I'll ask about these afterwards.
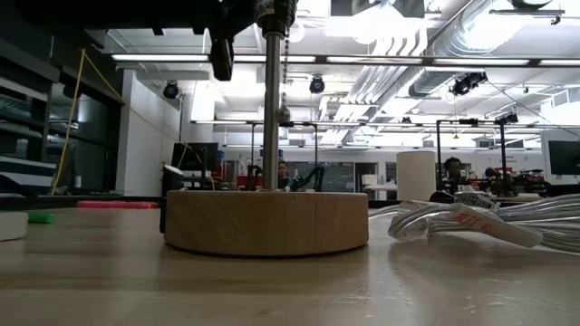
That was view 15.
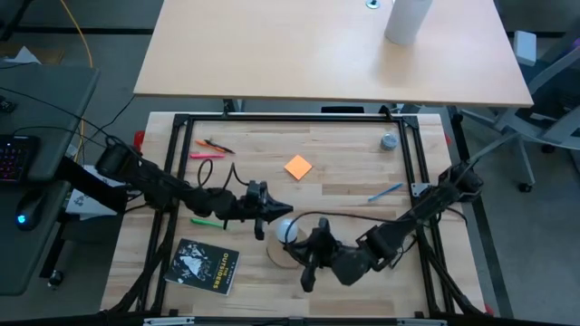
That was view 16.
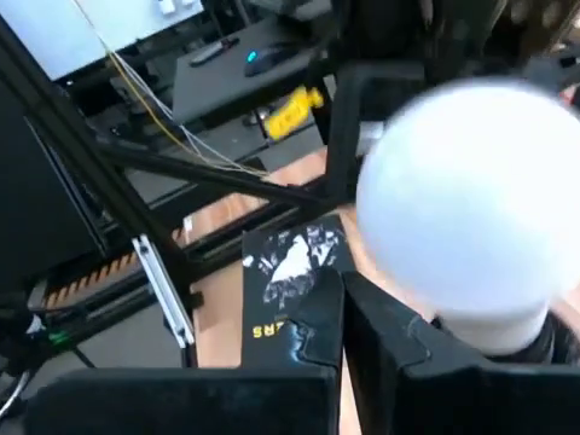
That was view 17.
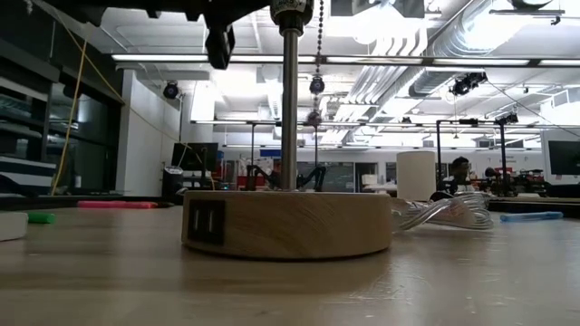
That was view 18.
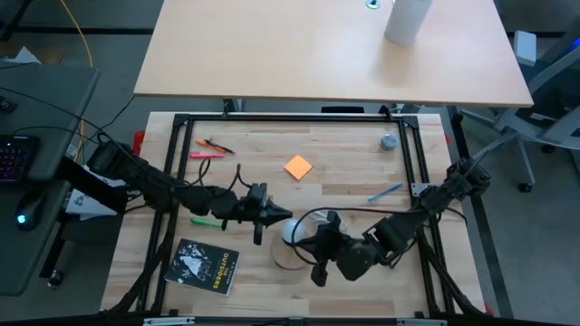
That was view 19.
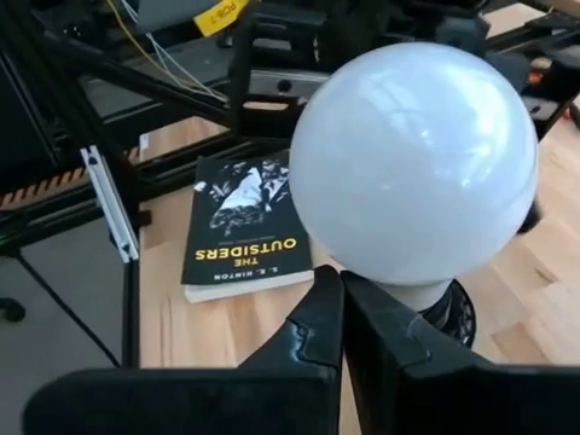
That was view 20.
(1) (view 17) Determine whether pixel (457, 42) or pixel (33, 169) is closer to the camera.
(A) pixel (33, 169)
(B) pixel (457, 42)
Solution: B
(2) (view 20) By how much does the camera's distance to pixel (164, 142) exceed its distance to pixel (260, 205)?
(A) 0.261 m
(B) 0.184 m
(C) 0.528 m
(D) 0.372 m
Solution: B
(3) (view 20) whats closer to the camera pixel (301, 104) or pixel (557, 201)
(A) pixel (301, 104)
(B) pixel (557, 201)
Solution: A
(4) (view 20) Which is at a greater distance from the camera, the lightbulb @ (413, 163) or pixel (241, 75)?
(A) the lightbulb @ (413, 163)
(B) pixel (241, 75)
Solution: B
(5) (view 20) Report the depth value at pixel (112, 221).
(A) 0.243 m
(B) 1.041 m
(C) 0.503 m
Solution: C
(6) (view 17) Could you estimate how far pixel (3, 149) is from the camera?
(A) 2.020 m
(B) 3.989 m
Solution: A
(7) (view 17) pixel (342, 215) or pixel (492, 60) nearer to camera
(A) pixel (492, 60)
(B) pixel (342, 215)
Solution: A
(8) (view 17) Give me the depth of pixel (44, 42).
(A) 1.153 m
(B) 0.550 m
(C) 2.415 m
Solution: C
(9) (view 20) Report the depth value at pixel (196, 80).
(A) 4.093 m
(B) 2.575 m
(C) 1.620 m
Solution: B
